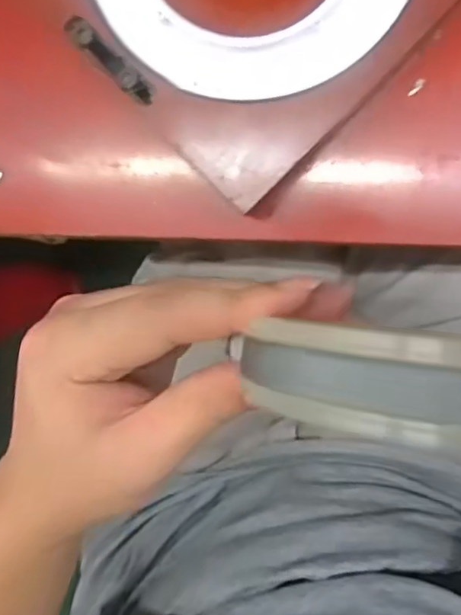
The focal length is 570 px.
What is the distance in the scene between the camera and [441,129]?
0.234 m

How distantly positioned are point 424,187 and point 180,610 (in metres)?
0.295

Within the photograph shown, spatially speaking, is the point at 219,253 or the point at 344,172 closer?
the point at 344,172

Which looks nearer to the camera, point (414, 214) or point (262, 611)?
point (414, 214)

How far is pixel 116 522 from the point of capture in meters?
0.468

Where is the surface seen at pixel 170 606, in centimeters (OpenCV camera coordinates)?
(-3.4, 18.3, 38.4)

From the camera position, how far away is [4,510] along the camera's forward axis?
25.1 centimetres

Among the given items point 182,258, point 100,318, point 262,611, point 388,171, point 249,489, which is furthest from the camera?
point 182,258

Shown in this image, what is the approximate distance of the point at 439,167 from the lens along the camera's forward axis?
23.7cm

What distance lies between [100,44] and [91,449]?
0.155m

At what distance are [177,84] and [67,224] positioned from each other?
0.086 m

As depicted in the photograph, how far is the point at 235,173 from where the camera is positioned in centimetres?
22.0

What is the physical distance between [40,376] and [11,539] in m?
0.079

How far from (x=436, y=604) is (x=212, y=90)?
0.974ft

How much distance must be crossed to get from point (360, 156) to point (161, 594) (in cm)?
31.0

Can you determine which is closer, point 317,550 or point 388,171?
point 388,171

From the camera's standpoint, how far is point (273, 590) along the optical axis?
0.351m

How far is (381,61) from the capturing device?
20.5 centimetres

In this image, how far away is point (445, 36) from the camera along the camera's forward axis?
0.226m

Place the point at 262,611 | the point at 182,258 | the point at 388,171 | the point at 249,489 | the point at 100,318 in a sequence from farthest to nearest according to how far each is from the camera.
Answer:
the point at 182,258
the point at 249,489
the point at 262,611
the point at 388,171
the point at 100,318

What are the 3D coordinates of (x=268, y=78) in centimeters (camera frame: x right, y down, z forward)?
(1.5, -8.8, 21.0)

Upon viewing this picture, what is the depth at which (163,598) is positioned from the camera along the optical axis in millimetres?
394

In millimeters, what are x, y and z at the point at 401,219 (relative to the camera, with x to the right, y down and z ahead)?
(77, -40, 244)
